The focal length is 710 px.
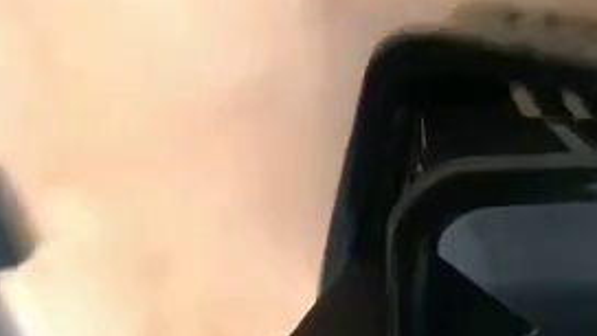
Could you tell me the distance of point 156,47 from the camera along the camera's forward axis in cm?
16.2

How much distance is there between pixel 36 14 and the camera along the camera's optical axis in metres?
0.160

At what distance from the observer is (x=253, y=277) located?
19.9cm

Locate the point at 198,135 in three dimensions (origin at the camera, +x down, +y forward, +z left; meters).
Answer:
(-0.008, 0.174, 0.024)

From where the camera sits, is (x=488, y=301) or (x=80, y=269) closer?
(x=488, y=301)

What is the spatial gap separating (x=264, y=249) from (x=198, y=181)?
0.027m

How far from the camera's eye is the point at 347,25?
0.155 metres

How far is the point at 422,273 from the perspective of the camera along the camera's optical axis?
0.092m

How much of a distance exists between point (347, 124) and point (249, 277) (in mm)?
57

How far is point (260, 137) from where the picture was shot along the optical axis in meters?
0.173

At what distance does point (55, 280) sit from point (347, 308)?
0.480 ft

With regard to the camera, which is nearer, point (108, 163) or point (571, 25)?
point (571, 25)

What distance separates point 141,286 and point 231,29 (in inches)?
3.32

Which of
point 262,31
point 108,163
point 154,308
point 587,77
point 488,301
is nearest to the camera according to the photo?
point 488,301

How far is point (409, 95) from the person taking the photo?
0.140 metres

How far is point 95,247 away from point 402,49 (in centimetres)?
10.6

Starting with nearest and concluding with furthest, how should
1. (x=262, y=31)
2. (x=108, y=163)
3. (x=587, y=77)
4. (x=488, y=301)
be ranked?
1. (x=488, y=301)
2. (x=587, y=77)
3. (x=262, y=31)
4. (x=108, y=163)

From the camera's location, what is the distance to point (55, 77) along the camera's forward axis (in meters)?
0.168

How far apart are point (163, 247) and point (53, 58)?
5.9 cm

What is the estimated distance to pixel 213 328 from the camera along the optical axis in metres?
0.211

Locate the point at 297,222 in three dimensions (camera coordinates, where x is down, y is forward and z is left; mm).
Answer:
(14, 187, 0)

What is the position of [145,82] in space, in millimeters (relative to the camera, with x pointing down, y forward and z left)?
(-20, 167, 35)

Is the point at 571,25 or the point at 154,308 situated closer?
the point at 571,25
